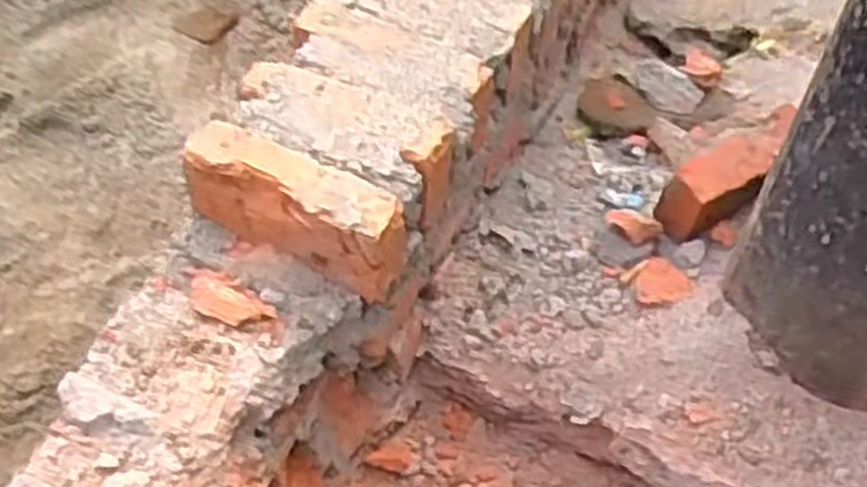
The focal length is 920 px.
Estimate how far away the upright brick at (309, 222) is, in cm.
64.9
